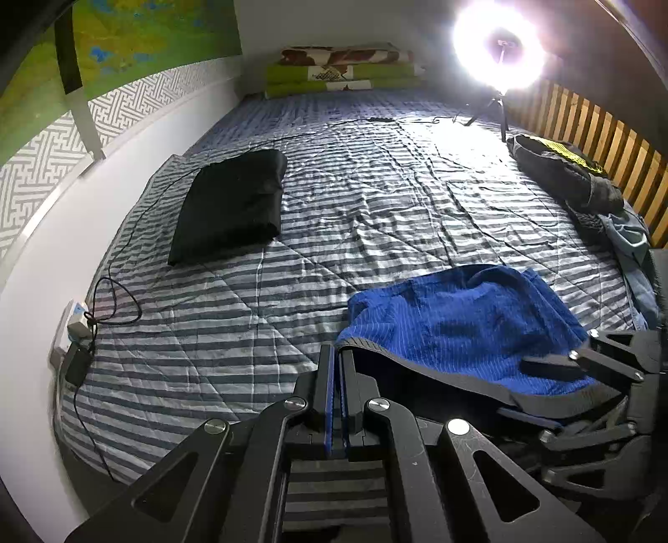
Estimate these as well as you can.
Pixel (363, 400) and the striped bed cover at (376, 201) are 14.8 in apart.
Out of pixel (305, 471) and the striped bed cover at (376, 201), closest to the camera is pixel (305, 471).
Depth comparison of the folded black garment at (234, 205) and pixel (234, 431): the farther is the folded black garment at (234, 205).
